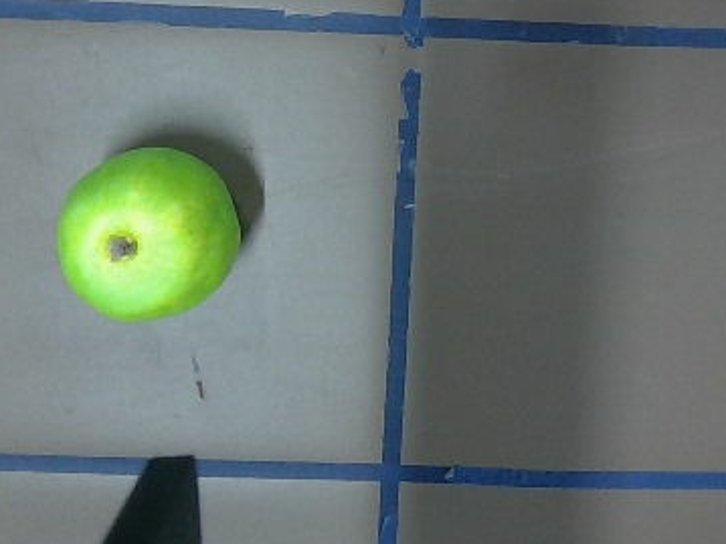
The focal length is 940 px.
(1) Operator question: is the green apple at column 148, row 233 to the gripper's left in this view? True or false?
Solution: True.
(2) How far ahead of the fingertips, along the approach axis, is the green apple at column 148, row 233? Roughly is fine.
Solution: 0.25m.
